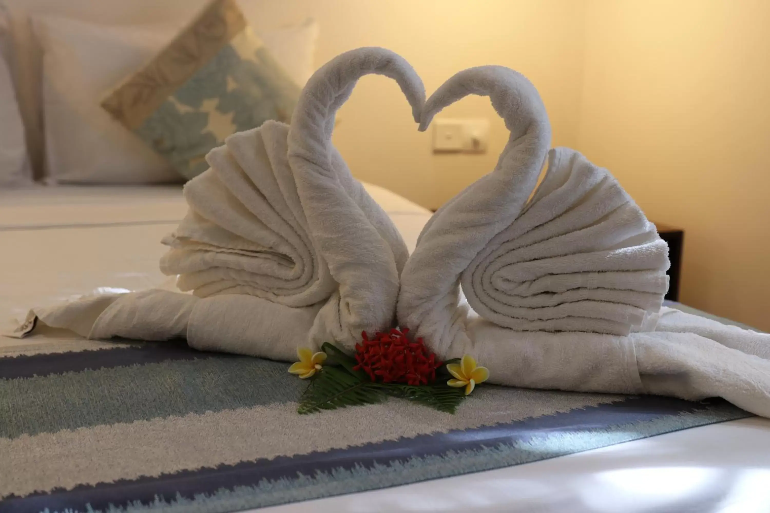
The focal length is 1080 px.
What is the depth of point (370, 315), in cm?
118.2
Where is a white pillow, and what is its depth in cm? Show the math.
Pixel: (99, 72)
Endpoints: (44, 118), (316, 28)
Size in pixels = √((316 - 44)² + (118 - 28)²) = 287 px
Actual size ≈ 62.1 cm
Distance from the camera = focal length · actual size / size in pixels = 1080 · 62.1 / 287 = 233.7 cm
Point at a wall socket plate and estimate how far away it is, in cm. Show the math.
Pixel: (460, 135)
Endpoints: (433, 135), (488, 135)
Size in pixels = 488 - 433 = 55 px
Actual size ≈ 15.3 cm
Distance from the camera = focal length · actual size / size in pixels = 1080 · 15.3 / 55 = 300.4 cm
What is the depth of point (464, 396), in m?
1.128
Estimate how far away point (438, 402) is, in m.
1.111
